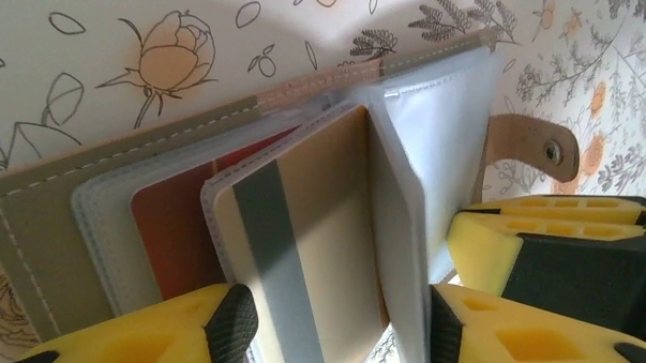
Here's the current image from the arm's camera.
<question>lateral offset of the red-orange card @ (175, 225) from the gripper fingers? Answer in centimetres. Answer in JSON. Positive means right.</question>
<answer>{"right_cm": -4}</answer>
